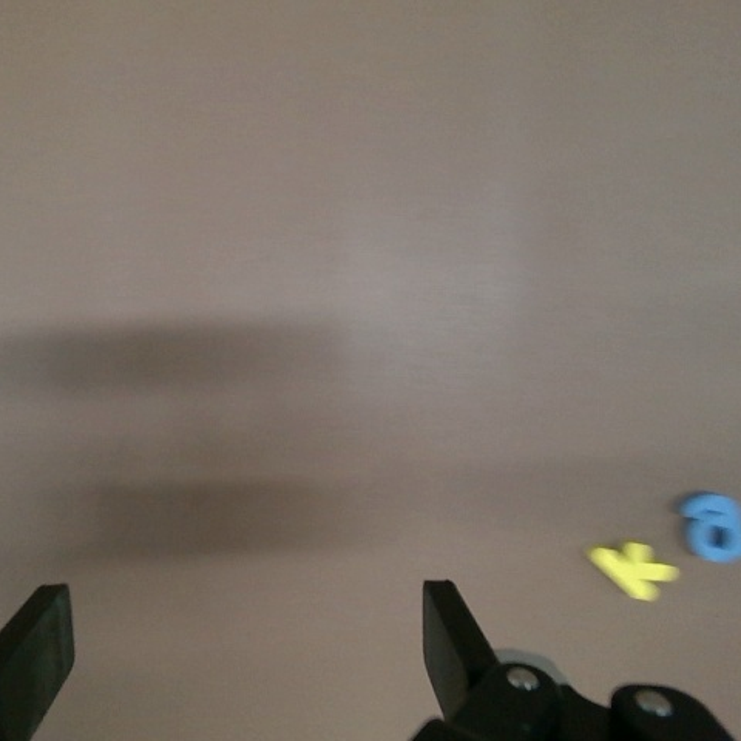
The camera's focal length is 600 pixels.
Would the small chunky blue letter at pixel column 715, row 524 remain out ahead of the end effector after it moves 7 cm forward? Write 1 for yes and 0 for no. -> 1
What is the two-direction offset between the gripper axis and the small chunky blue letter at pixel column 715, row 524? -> 21.7 cm right, then 2.6 cm down
